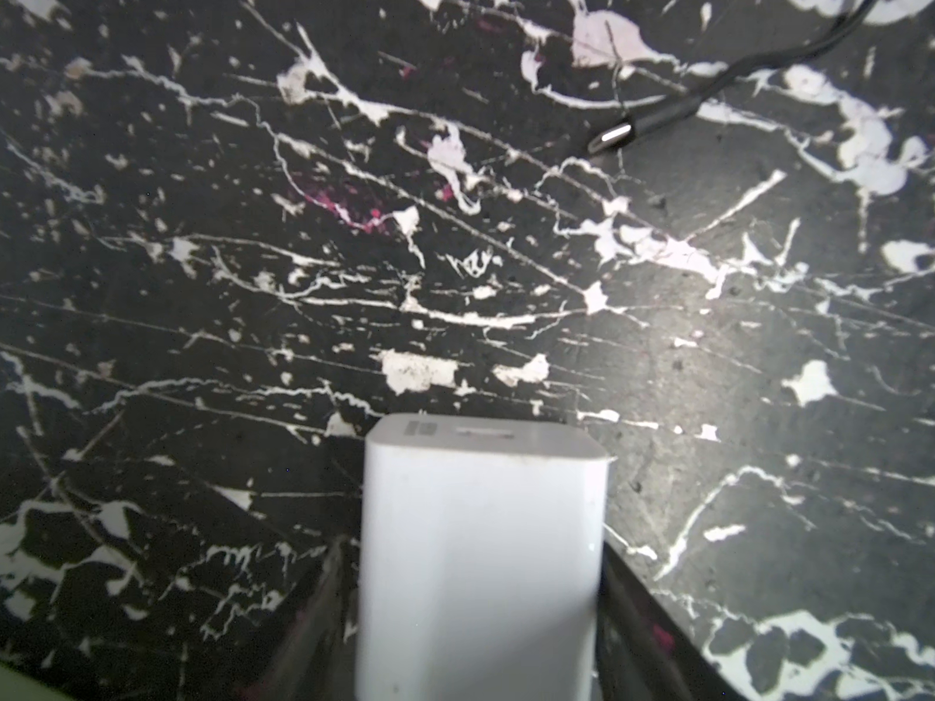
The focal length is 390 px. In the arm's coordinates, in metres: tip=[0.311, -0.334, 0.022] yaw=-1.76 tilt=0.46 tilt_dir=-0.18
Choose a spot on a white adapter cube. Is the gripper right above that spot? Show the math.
White adapter cube: at (481, 492)
Where the gripper would land: (472, 564)
Error right in the picture ≈ 0.002 m
Error up in the picture ≈ 0.024 m
Picture right, in the arm's axes = (cos(yaw), sin(yaw)) = (cos(-1.76), sin(-1.76)) = (-0.188, -0.982)
Picture up, in the arm's axes = (-sin(yaw), cos(yaw)) = (0.982, -0.188)
Move = error right × picture right + error up × picture up = 0.002 × (-0.188, -0.982) + 0.024 × (0.982, -0.188) = (0.023, -0.006) m
New position = tip + move = (0.311, -0.334) + (0.023, -0.006) = (0.334, -0.340) m
Length of the move = √(0.023² + (-0.006)²) = 0.024 m
Lined up (within 0.02 m)? 0.024 ≥ 0.02, so no
